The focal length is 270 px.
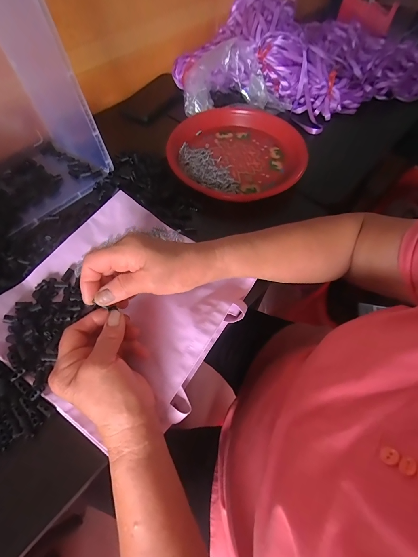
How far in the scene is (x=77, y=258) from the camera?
1.230ft

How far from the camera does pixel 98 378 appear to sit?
234mm

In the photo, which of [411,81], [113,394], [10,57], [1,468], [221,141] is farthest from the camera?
[411,81]

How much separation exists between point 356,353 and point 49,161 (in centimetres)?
54.1

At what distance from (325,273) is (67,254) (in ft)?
1.104

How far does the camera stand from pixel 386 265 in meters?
0.298

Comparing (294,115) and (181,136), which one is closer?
(181,136)

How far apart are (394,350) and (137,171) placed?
422 mm

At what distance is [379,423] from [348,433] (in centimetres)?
2.5

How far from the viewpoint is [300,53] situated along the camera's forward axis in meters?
0.524

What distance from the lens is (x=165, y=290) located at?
0.268 m

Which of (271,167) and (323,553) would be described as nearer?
(323,553)

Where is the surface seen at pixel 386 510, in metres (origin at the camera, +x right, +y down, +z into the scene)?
(0.109, 0.143, 0.169)

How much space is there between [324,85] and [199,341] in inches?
22.34

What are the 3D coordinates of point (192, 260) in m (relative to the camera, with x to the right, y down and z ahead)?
(-0.016, -0.018, 0.269)

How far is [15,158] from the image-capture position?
0.477 metres

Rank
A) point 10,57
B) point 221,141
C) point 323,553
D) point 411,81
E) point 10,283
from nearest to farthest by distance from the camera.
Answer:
point 323,553
point 10,283
point 10,57
point 221,141
point 411,81

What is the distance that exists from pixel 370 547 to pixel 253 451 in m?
0.144

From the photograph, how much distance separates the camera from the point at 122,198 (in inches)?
16.01

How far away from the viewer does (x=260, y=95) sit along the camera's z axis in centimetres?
55.0

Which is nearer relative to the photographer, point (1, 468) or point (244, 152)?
point (1, 468)

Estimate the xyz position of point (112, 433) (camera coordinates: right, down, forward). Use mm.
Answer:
(-82, 131, 231)

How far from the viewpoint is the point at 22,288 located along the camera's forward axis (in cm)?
34.9
